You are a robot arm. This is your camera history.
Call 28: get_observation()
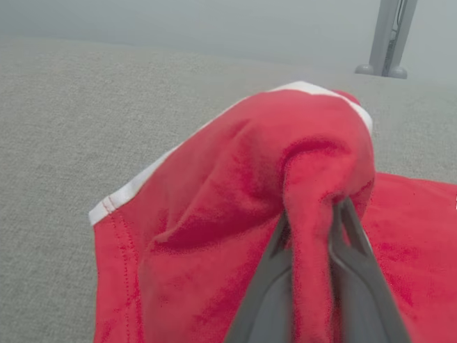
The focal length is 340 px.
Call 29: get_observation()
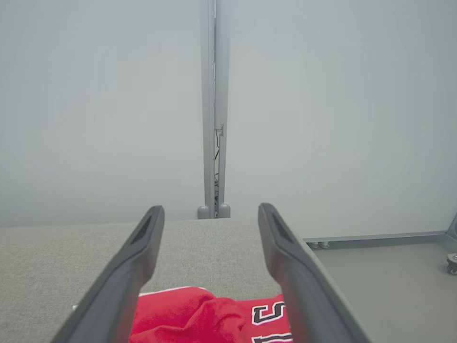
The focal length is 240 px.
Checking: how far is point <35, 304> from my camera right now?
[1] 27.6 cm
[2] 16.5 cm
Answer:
[1] 27.6 cm
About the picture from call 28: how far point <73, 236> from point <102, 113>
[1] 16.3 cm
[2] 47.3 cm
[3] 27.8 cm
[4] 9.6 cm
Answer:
[1] 16.3 cm
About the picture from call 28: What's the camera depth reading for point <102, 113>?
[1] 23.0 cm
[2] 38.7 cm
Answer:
[2] 38.7 cm
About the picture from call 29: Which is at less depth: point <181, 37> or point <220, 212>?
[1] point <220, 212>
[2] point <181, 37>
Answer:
[2] point <181, 37>
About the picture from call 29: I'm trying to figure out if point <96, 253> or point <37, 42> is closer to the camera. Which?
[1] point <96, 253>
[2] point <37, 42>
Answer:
[1] point <96, 253>
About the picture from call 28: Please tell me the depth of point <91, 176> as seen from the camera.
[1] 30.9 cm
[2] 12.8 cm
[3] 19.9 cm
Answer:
[1] 30.9 cm
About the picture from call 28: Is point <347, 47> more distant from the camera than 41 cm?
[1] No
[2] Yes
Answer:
[2] Yes
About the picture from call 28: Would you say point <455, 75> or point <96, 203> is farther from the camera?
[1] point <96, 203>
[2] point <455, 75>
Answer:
[2] point <455, 75>
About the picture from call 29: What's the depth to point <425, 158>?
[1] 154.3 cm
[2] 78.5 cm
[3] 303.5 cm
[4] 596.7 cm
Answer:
[2] 78.5 cm
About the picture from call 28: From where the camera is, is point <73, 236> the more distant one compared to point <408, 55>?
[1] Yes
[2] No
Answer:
[2] No
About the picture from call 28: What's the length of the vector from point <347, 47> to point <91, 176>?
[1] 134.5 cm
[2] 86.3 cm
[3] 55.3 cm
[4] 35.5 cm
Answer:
[3] 55.3 cm
